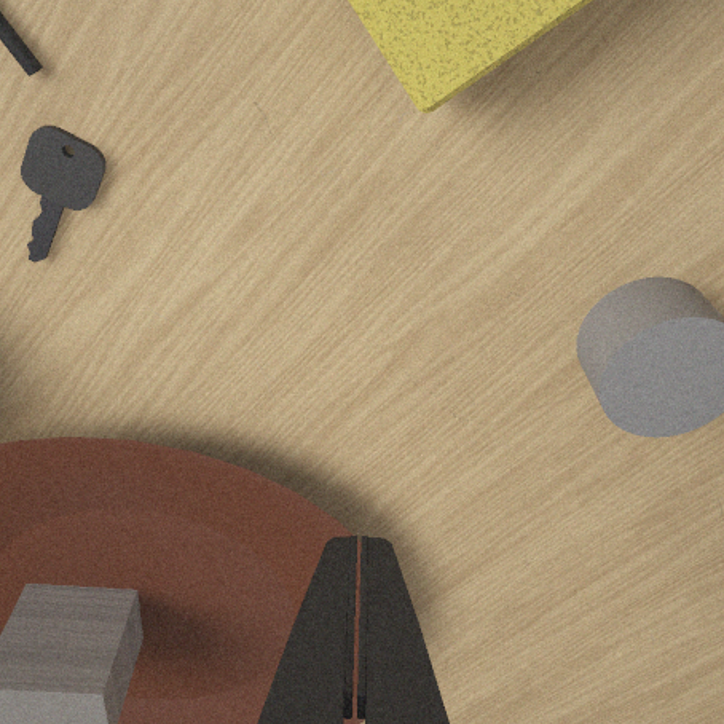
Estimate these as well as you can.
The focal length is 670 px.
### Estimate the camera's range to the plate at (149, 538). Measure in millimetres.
310

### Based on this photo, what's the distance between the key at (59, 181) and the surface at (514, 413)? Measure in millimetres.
190

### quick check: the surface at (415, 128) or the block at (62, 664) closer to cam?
surface at (415, 128)

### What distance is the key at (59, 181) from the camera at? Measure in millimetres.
217

